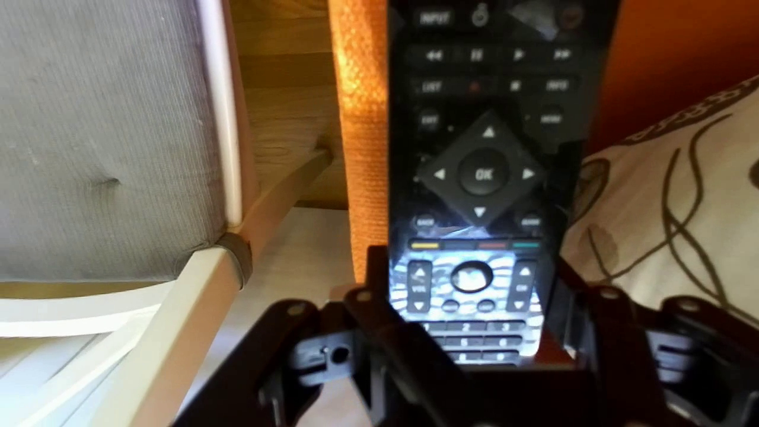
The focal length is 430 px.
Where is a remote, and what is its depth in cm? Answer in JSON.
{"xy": [499, 61], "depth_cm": 11.0}
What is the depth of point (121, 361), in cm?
36.1
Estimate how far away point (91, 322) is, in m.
0.396
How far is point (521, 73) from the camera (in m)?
0.111
